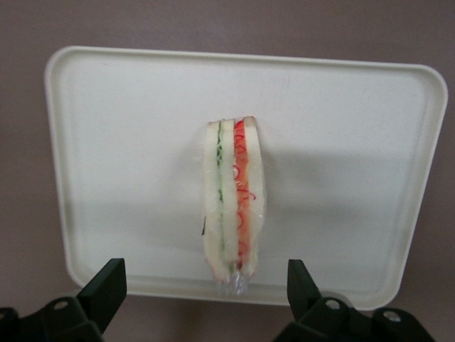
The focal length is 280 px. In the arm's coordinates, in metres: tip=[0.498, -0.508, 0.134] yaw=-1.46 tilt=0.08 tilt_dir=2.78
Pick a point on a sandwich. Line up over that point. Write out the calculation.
Sandwich: at (233, 207)
Going straight down, the gripper lands at: (215, 228)
Offset right in the picture ≈ 0.014 m
Offset up in the picture ≈ 0.015 m
Picture right, in the arm's axes = (cos(yaw), sin(yaw)) = (cos(-1.46), sin(-1.46)) = (0.111, -0.994)
Picture up, in the arm's axes = (-sin(yaw), cos(yaw)) = (0.994, 0.111)
Move = offset right * picture right + offset up * picture up = 0.014 * (0.111, -0.994) + 0.015 * (0.994, 0.111) = (0.016, -0.012) m
New position = tip + move = (0.498, -0.508) + (0.016, -0.012) = (0.514, -0.520) m
Length of the move = sqrt(0.016^2 + (-0.012)^2) = 0.02000 m
Lined up to begin with (within 0.02 m)? 0.02000 >= 0.02, so no
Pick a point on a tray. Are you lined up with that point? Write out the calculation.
Tray: at (127, 142)
Going straight down, the gripper lands at: (215, 228)
Offset right in the picture ≈ -0.096 m
Offset up in the picture ≈ 0.056 m
Picture right, in the arm's axes = (cos(yaw), sin(yaw)) = (cos(-1.46), sin(-1.46)) = (0.111, -0.994)
Picture up, in the arm's axes = (-sin(yaw), cos(yaw)) = (0.994, 0.111)
Move = offset right * picture right + offset up * picture up = -0.096 * (0.111, -0.994) + 0.056 * (0.994, 0.111) = (0.045, 0.102) m
New position = tip + move = (0.498, -0.508) + (0.045, 0.102) = (0.543, -0.406) m
Length of the move = sqrt(0.045^2 + 0.102^2) = 0.111 m
Lined up (within 0.02 m)? 0.111 >= 0.02, so no
